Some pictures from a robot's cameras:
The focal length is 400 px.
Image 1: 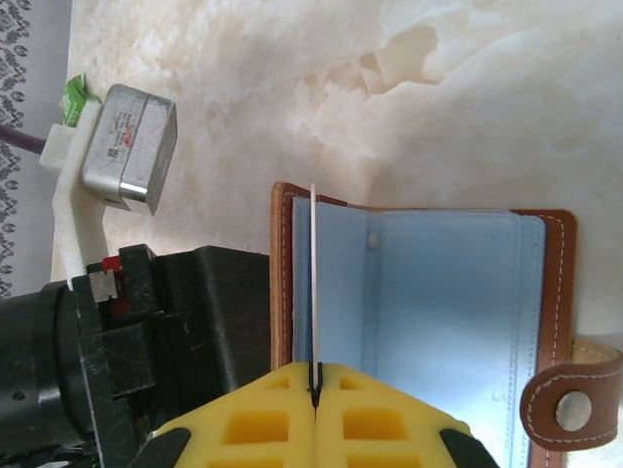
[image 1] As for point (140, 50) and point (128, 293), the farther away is point (140, 50).
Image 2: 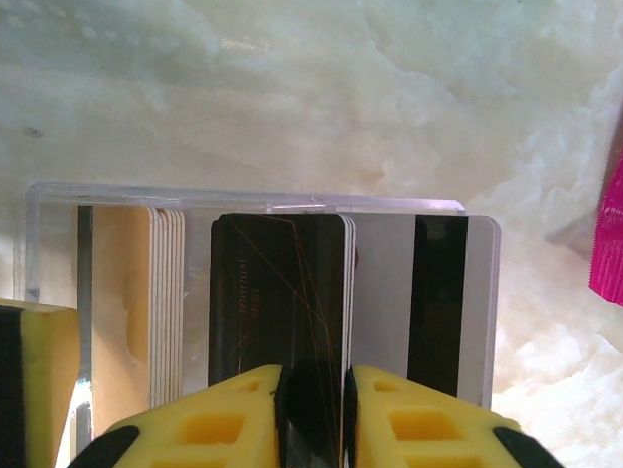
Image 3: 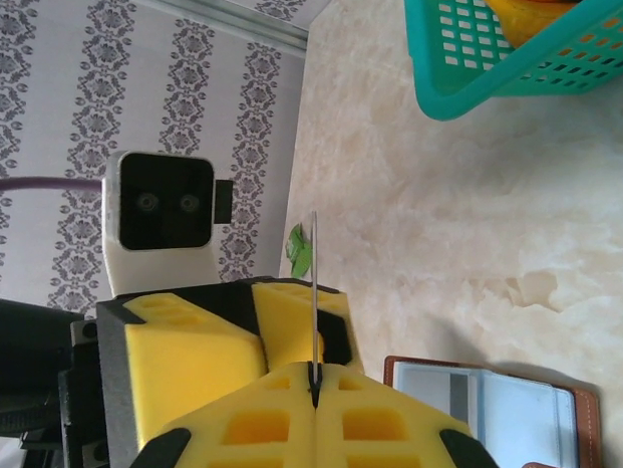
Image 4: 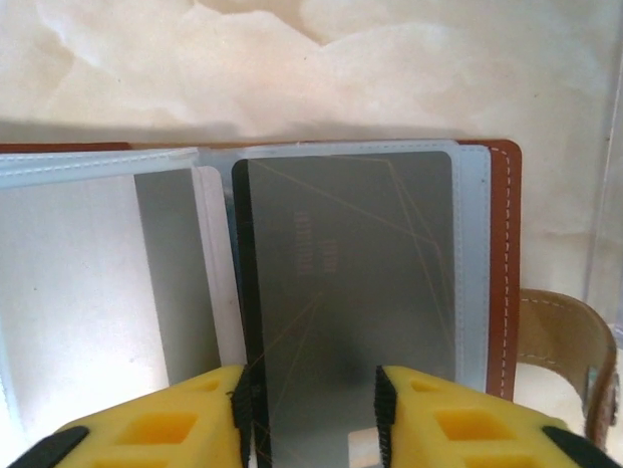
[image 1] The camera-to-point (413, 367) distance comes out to 5.5 in.
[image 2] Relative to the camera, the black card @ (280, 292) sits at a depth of 3.8 in.
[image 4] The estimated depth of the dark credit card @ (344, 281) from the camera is 3.7 in.
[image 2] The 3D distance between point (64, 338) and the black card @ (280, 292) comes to 1.8 in.
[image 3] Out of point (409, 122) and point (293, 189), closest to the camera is point (409, 122).
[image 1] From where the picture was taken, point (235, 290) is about 5.6 in away.
